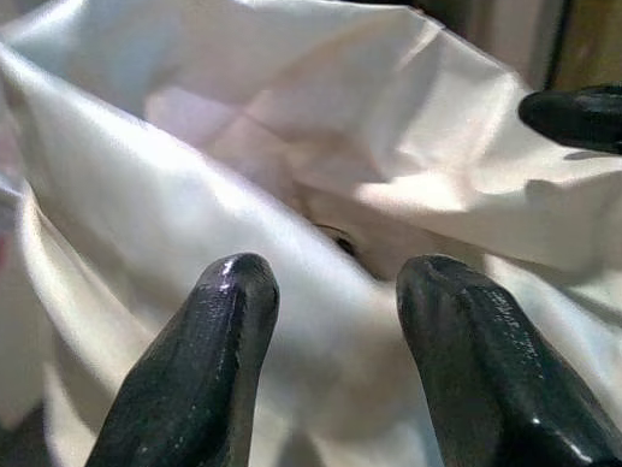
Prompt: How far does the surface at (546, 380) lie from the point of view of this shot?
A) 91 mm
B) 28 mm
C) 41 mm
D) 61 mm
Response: D) 61 mm

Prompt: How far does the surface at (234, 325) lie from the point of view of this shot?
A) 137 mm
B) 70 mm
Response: B) 70 mm

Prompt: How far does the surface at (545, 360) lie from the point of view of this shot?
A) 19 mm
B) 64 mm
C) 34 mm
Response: B) 64 mm

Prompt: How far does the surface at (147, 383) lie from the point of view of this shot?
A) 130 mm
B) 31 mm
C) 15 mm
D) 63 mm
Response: D) 63 mm

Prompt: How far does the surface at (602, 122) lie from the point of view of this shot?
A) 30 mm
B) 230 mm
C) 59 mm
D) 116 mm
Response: B) 230 mm

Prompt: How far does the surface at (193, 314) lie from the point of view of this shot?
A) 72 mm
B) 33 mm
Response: A) 72 mm

